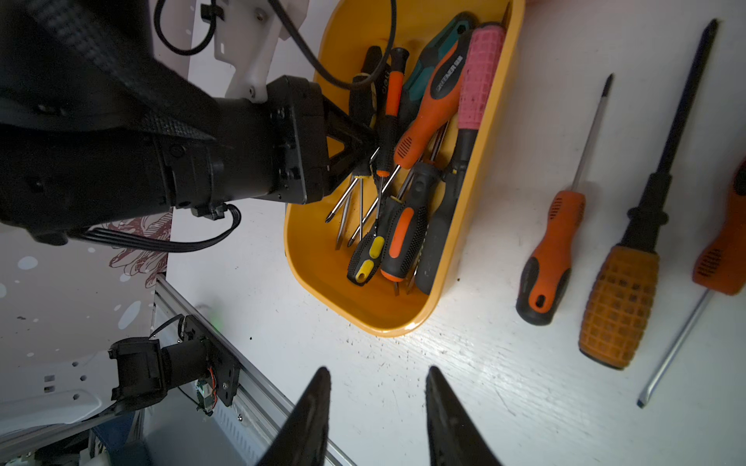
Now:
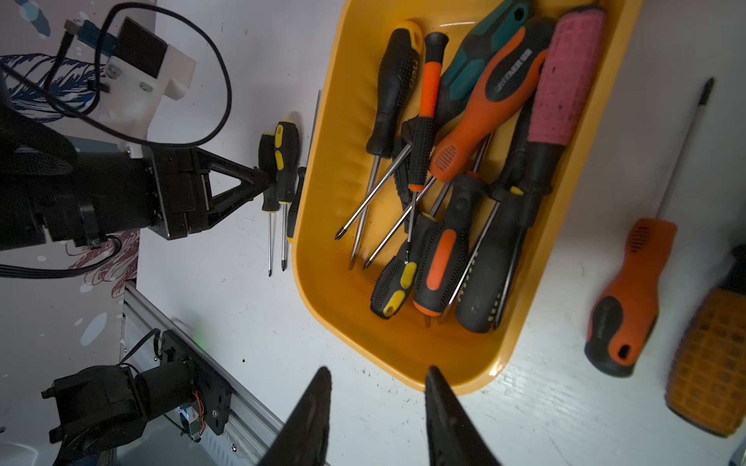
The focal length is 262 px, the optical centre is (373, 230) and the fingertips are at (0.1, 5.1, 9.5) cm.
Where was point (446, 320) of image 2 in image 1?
[412, 289]
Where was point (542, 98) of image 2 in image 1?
[462, 94]
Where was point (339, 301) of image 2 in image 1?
[323, 273]
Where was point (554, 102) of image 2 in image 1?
[468, 96]
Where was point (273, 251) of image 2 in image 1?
[277, 240]
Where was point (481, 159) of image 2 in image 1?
[437, 150]
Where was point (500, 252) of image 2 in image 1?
[443, 222]
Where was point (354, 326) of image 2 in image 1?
[336, 293]
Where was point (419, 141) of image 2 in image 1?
[386, 135]
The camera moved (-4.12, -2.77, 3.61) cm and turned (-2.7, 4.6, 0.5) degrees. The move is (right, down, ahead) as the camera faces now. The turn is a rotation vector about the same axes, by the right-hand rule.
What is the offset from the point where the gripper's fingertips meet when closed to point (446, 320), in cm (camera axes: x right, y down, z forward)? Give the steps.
In image 1: (412, 289)
Lens distortion: small
With the camera's turn undone = (412, 289) rotated by (2.7, -4.6, -0.5) degrees = (391, 275)
Shift in x = 391 - 446 = -55 px
Pixels from centre = 391 - 373 = 18 px
Depth = (focal length * move right - pixels from centre * move ahead) / shift = (262 * (-4.12) - 18 * 3.61) / (-55) = (-1079.44 - 64.98) / (-55) = -1144.42 / (-55) = 20.8 cm
Right of the camera: about 5.8 cm
Down from the camera: about 6.6 cm
Offset = (right, down, depth) - fingertips = (5.8, 6.6, 20.8) - (0.1, 5.1, 9.5) = (5.7, 1.5, 11.3) cm
Between the fingers? no
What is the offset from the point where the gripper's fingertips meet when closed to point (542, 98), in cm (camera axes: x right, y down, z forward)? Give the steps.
In image 1: (462, 94)
Lens distortion: small
With the camera's turn undone = (462, 94) rotated by (2.7, -4.6, -0.5) degrees = (440, 81)
Shift in x = 440 - 542 = -102 px
Pixels from centre = 440 - 373 = 67 px
Depth = (focal length * move right - pixels from centre * move ahead) / shift = (262 * (-4.12) - 67 * 3.61) / (-102) = (-1079.44 - 241.87) / (-102) = -1321.31 / (-102) = 13.0 cm
Right of the camera: about 8.5 cm
Down from the camera: about -6.1 cm
Offset = (right, down, depth) - fingertips = (8.5, -6.1, 13.0) - (0.1, 5.1, 9.5) = (8.4, -11.2, 3.5) cm
Between the fingers? no
